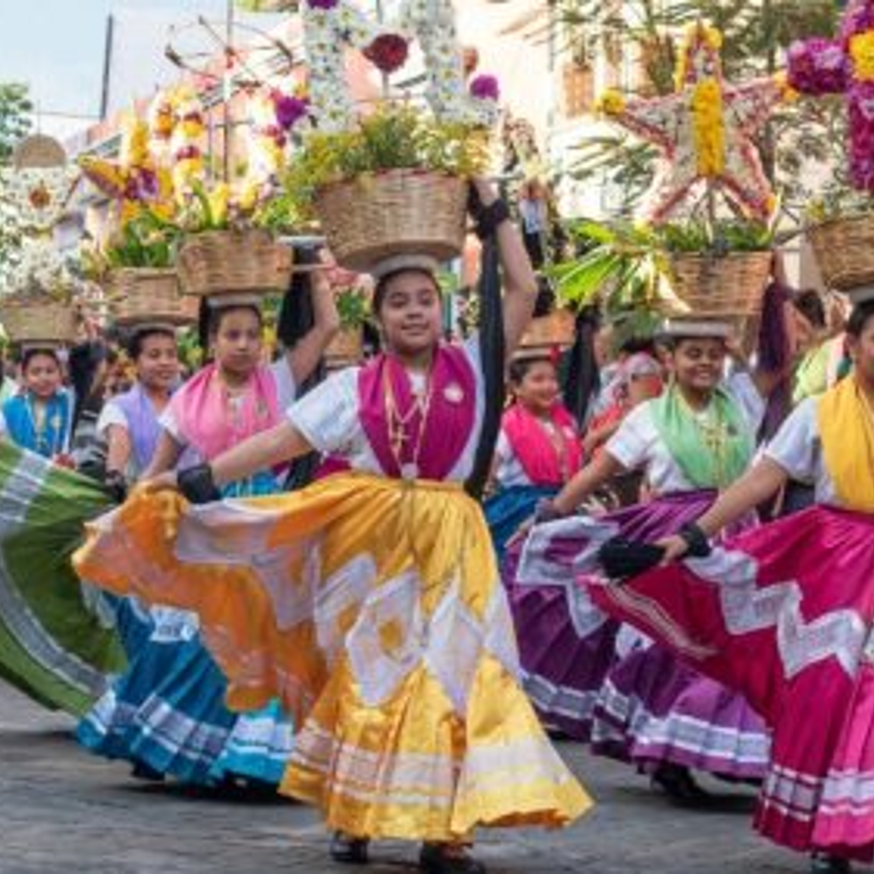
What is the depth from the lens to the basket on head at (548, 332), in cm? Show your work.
Edges: (514, 355), (574, 316)
Real size across the view ≈ 31.9 cm
Size in the image = sqrt((574 - 514)^2 + (355 - 316)^2) = 72 px
Focal length ≈ 3370 px
Distance from the camera = focal length * real size / size in the image = 3370 * 31.9 / 72 = 1493.1 cm
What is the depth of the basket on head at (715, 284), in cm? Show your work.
Edges: (671, 281), (769, 277)
Real size across the view ≈ 33.5 cm
Size in the image = sqrt((769 - 671)^2 + (281 - 277)^2) = 98 px
Distance from the camera = focal length * real size / size in the image = 3370 * 33.5 / 98 = 1152.0 cm
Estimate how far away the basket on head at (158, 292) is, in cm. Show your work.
Edges: (108, 298), (197, 298)
Real size across the view ≈ 35.1 cm
Size in the image = 197 - 108 = 89 px
Distance from the camera = focal length * real size / size in the image = 3370 * 35.1 / 89 = 1329.1 cm
